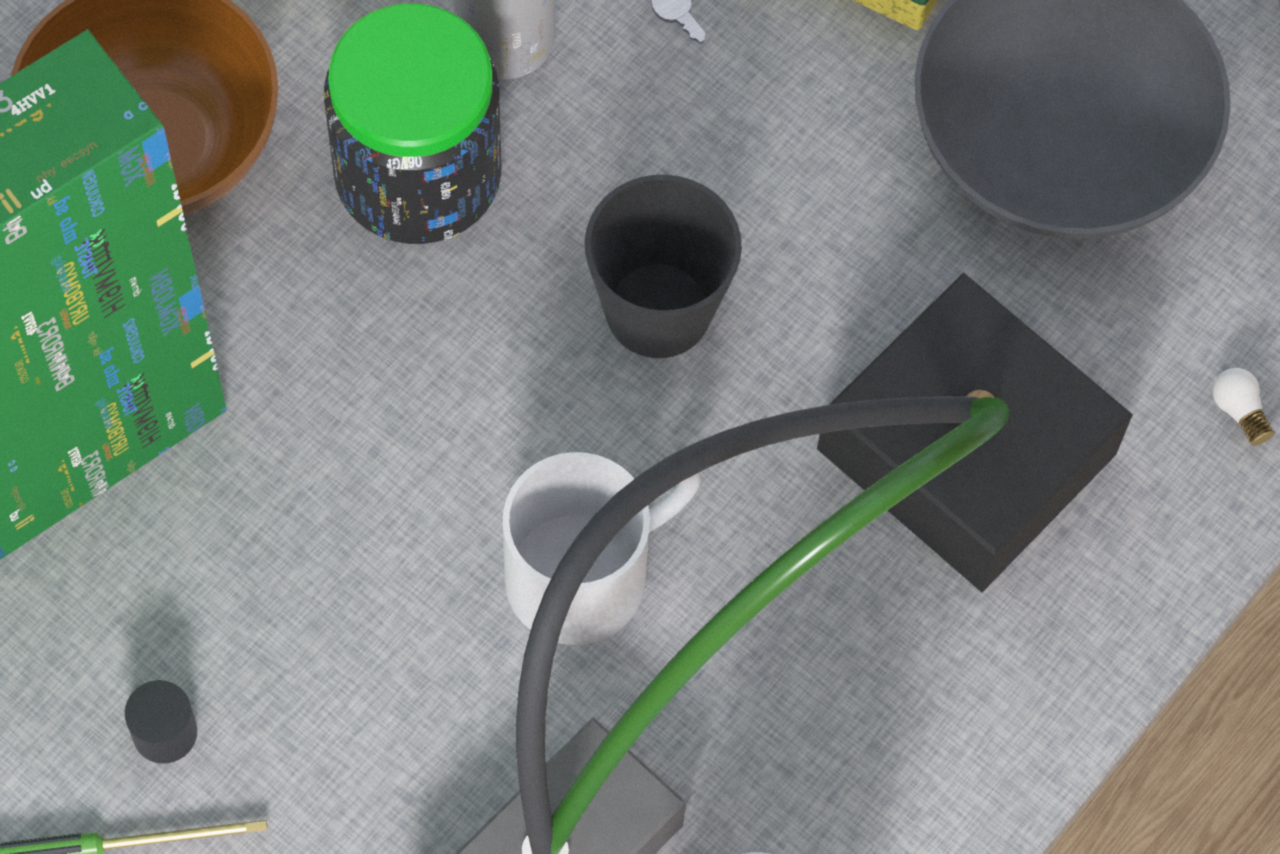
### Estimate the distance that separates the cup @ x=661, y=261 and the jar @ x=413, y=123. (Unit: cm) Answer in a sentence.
My estimate is 16 centimeters.

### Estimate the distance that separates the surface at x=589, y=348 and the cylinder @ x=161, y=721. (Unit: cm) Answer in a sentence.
My estimate is 30 centimeters.

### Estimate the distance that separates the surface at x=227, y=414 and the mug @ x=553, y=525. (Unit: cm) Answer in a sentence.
My estimate is 18 centimeters.

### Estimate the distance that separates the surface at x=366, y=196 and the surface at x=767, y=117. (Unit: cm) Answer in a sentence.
My estimate is 22 centimeters.

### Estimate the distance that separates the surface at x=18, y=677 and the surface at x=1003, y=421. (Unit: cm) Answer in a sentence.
My estimate is 51 centimeters.

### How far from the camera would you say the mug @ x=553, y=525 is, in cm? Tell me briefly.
Looks like 167 centimeters.

